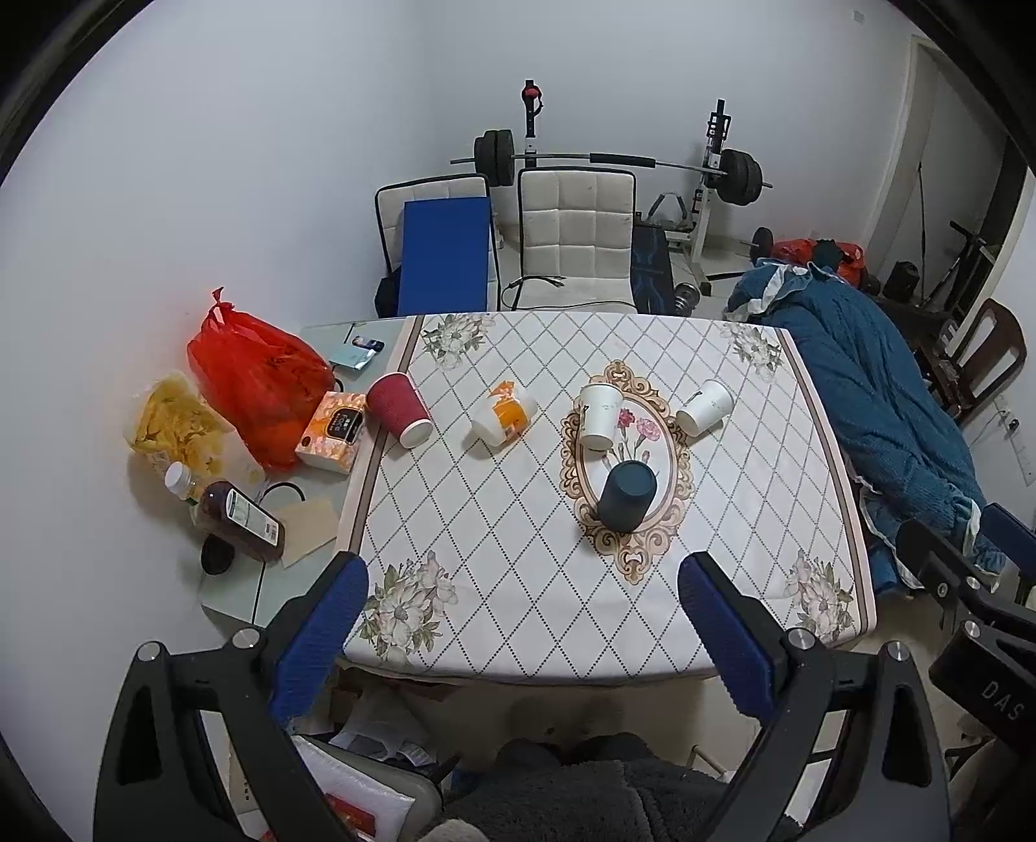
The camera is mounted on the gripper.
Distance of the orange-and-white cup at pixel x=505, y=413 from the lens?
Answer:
23.4in
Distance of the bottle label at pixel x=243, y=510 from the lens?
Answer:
18.1in
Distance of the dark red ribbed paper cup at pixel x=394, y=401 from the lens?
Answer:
24.1in
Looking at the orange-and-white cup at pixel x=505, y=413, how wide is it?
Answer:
4.0in
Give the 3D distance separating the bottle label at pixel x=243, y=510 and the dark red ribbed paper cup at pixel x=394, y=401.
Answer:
11.6in
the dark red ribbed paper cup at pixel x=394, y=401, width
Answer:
3.0in
